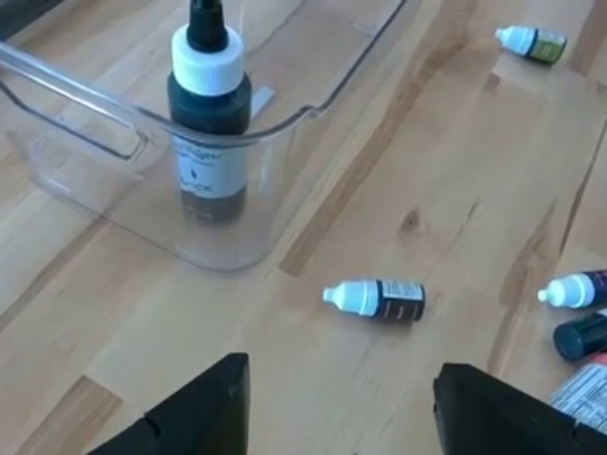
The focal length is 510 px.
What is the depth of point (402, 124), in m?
0.327
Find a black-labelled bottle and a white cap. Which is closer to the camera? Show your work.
Black-labelled bottle: at (389, 300), depth ≈ 24.6 cm
White cap: at (207, 71), depth ≈ 19.2 cm
Compare the depths: 19.2 < 24.6
Answer: white cap
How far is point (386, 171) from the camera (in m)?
0.307
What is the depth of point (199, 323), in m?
0.248
